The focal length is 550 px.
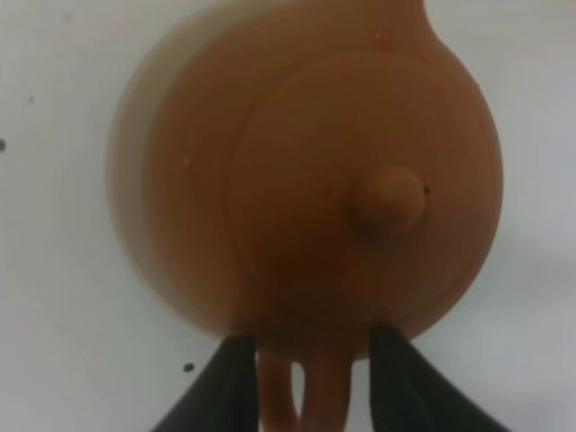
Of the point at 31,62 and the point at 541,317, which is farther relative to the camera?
the point at 541,317

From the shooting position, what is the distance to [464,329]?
19.7 cm

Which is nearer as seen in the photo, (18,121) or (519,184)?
(18,121)

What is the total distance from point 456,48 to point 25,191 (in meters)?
0.141

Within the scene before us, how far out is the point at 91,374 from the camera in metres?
0.162

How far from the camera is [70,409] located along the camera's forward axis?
0.530 feet

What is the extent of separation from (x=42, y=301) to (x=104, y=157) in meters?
0.044

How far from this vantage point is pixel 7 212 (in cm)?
15.1

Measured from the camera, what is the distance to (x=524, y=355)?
20.6cm

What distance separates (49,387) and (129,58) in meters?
0.096

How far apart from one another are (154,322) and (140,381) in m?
0.018

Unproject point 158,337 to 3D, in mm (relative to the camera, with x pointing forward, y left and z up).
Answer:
(166, 40, -36)

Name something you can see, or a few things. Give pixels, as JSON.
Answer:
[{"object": "squat reddish-brown clay teapot", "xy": [324, 180]}]

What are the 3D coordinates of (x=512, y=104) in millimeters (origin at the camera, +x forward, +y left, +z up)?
(195, -78, 39)

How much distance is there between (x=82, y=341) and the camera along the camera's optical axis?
6.31 inches

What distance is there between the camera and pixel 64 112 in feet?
0.493

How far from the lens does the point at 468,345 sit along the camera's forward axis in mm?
198
